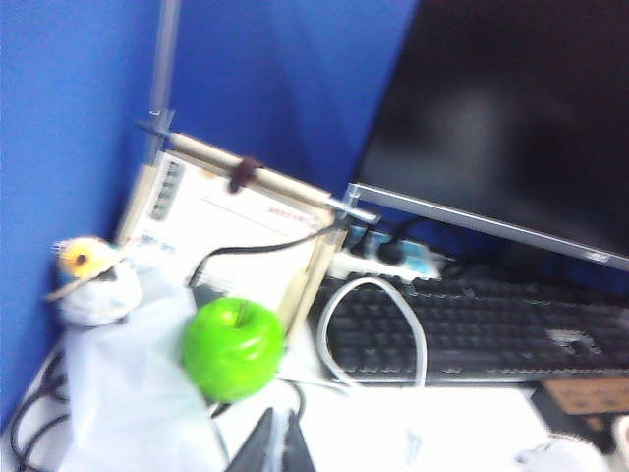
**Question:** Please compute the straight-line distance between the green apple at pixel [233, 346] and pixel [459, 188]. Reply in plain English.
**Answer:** Straight-line distance, the green apple at pixel [233, 346] to pixel [459, 188]: 29.2 cm.

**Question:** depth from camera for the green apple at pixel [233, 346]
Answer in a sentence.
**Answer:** The green apple at pixel [233, 346] is at a depth of 33.3 cm.

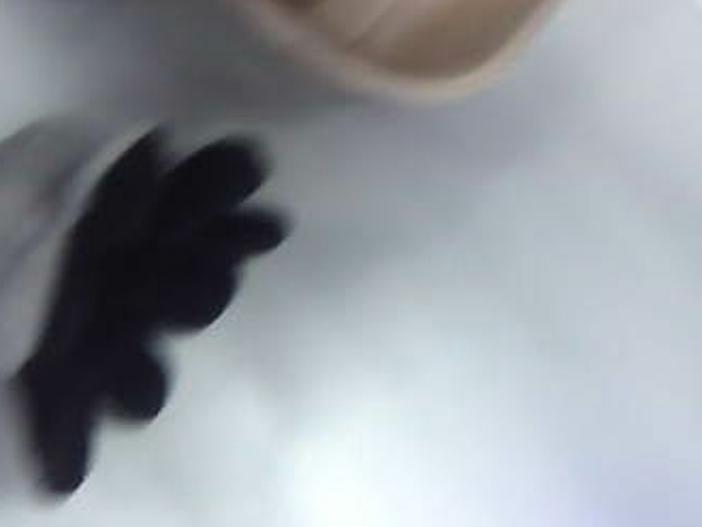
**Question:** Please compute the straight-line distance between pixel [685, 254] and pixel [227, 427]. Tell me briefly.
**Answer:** Straight-line distance, pixel [685, 254] to pixel [227, 427]: 16.6 cm.

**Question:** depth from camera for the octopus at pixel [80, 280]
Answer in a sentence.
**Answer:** The octopus at pixel [80, 280] is at a depth of 18.4 cm.

